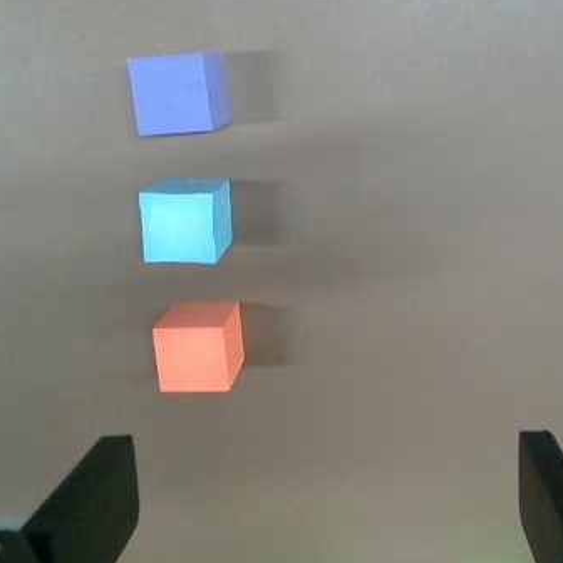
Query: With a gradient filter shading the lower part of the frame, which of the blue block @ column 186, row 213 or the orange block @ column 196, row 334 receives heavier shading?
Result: The orange block.
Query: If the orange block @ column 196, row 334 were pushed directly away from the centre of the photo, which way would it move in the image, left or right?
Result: Left.
